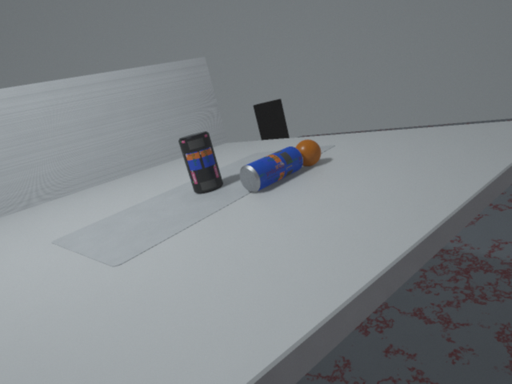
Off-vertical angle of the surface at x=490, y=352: 90 deg
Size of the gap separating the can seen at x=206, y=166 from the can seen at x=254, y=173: 4 in
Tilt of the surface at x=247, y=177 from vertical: 0 deg
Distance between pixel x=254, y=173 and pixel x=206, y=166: 5 in
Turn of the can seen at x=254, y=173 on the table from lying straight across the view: 44 deg
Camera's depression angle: 16 deg
